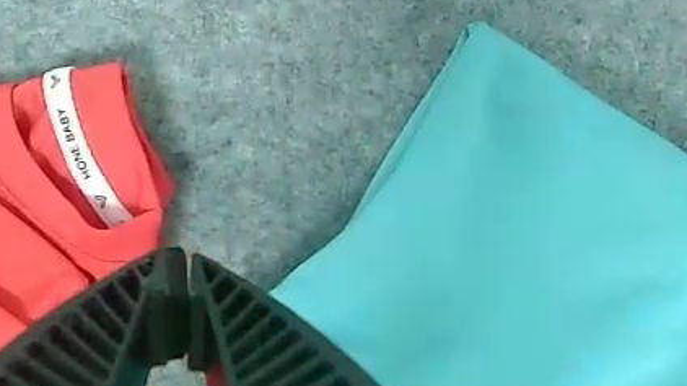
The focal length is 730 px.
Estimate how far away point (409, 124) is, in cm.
26.2
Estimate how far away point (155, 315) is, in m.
0.119
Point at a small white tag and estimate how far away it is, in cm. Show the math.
Pixel: (80, 162)
Endpoints: (50, 71), (113, 226)
Size in the image = sqrt((113 - 50)^2 + (226 - 71)^2) = 167 px
True size ≈ 6.0 cm
Distance from the camera = focal length * true size / size in the image = 730 * 6.0 / 167 = 26.2 cm
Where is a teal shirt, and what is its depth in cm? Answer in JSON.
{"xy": [529, 276], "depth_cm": 25.1}
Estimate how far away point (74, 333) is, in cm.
10.9
